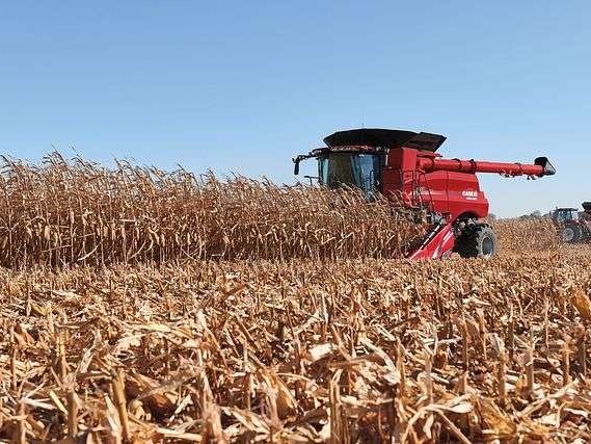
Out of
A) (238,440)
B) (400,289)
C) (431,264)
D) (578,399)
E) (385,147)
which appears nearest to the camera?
(238,440)

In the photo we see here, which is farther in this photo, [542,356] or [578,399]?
[542,356]

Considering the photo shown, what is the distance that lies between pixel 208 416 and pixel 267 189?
8.36 meters

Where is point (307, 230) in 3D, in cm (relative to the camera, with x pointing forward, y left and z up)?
(972, -21, -14)

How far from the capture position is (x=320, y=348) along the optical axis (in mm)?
2191

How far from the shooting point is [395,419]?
1.68 metres

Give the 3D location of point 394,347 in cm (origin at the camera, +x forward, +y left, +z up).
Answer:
(251, -42, -53)

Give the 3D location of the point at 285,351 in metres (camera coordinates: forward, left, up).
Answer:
(2.48, 0.04, -0.55)

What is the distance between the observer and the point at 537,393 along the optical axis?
201cm

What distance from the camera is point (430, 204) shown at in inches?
425

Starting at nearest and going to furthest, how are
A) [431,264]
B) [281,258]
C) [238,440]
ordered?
[238,440]
[431,264]
[281,258]

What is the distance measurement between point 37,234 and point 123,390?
261 inches

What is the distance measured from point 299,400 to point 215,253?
7.36 meters

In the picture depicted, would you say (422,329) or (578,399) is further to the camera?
(422,329)

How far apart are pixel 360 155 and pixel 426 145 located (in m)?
1.62

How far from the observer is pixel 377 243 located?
10.3m

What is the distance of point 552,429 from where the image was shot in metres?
1.71

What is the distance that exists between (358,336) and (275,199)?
7278 millimetres

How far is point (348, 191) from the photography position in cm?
1091

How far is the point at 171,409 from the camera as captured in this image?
192 cm

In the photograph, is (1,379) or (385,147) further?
(385,147)

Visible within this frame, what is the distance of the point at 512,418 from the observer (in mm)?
1775

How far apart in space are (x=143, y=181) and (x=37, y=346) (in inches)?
247
